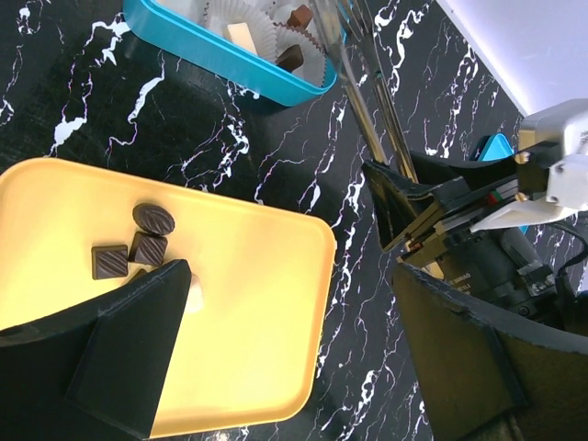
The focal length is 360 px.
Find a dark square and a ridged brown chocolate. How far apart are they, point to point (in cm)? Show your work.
Dark square: at (148, 250), depth ≈ 29.7 cm
Ridged brown chocolate: at (152, 218), depth ≈ 29.9 cm
Difference across the image ≈ 2.7 cm
Depth difference = 29.9 - 29.7 = 0.2 cm
Total distance = √(difference across the image² + depth difference²) = √(2.7² + 0.2²) = 2.7 cm
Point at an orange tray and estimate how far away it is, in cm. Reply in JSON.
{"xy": [242, 369], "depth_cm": 36.5}
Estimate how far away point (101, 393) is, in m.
0.084
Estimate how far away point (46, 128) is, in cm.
26.9
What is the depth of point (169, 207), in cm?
31.8
